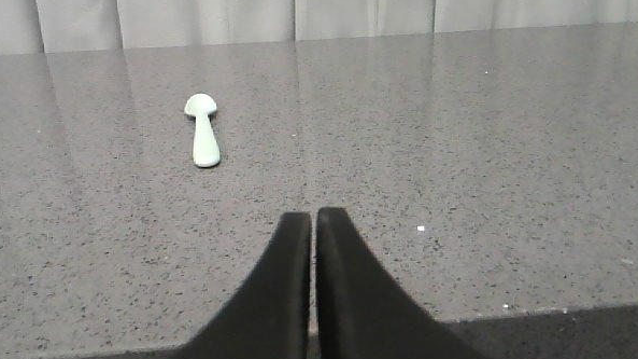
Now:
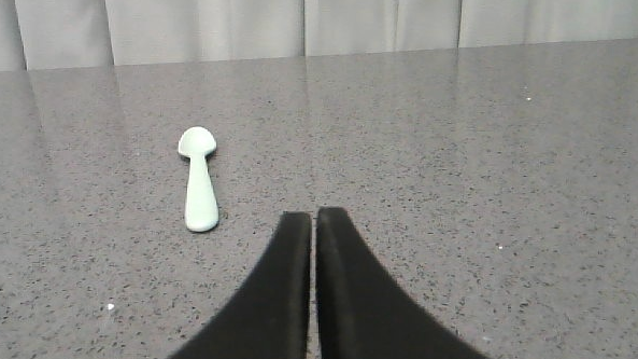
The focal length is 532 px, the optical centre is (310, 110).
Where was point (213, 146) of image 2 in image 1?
[215, 108]
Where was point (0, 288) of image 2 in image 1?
[50, 205]
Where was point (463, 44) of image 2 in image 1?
[437, 29]
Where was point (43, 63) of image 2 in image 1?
[59, 46]
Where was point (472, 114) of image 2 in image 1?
[437, 84]
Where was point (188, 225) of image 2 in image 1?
[196, 163]
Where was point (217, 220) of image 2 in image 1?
[219, 159]
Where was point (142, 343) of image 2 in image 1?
[165, 235]
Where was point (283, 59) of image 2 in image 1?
[276, 43]
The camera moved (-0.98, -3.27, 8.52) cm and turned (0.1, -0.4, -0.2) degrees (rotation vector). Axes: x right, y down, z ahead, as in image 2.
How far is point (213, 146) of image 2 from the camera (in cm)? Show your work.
Match in image 1: (215, 108)
Lens distortion: small
Without the rotation = (215, 108) rotated by (-0.1, 0.4, 0.2) degrees = (219, 109)
Shift in y = 109 − 146 = -37 px
Pixels from centre = 109 − 110 = -1 px
Depth = (focal length × move down − pixels from centre × move ahead) ÷ shift = (532 × (-3.27) − (-1) × 8.52) ÷ (-37) = (-1739.64 − (-8.52)) ÷ (-37) = -1731.12 ÷ (-37) = 46.8 cm
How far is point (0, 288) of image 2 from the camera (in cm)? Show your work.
Match in image 1: (50, 205)
Lens distortion: small
Without the rotation = (50, 205) rotated by (-0.1, 0.4, 0.2) degrees = (54, 205)
Shift in y = 205 − 288 = -83 px
Pixels from centre = 205 − 110 = 95 px
Depth = (focal length × move down − pixels from centre × move ahead) ÷ shift = (532 × (-3.27) − 95 × 8.52) ÷ (-83) = (-1739.64 − 809.4) ÷ (-83) = -2549.04 ÷ (-83) = 30.7 cm
